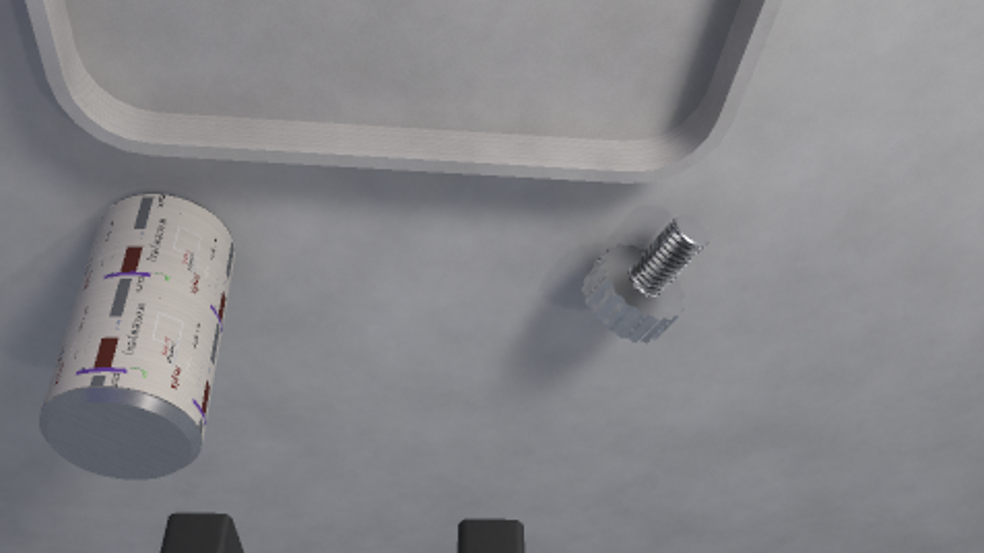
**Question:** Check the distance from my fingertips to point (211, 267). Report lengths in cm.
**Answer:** 32.3 centimetres

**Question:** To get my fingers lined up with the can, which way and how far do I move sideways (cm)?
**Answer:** left: 11.1 centimetres

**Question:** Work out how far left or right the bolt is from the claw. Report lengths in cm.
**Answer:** right: 10.8 centimetres

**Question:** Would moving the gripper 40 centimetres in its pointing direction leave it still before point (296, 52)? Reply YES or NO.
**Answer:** NO

